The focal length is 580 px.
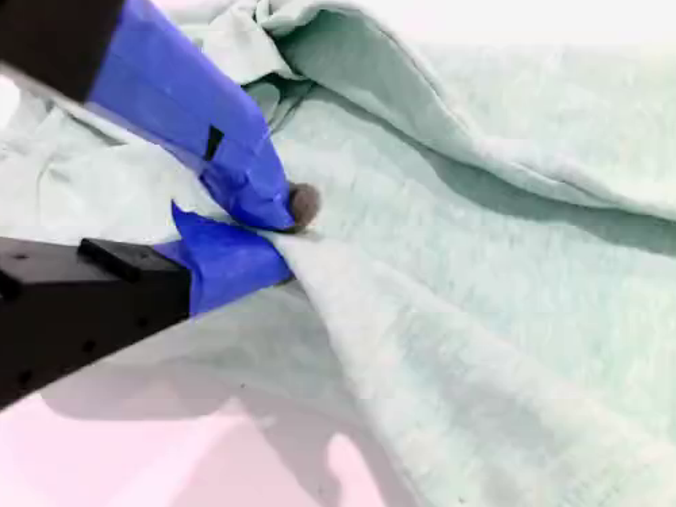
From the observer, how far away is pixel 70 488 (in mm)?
190

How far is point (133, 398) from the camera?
0.656ft

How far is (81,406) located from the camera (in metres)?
0.206

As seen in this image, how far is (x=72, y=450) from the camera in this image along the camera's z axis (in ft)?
0.648

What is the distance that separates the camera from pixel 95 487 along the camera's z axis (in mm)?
187

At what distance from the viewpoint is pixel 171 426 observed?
188mm

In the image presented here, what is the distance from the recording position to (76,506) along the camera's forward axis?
7.32 inches

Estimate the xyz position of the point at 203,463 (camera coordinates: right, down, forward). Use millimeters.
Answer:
(-41, 70, 178)

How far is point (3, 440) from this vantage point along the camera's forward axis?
8.28 inches

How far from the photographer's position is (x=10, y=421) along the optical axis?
0.214m
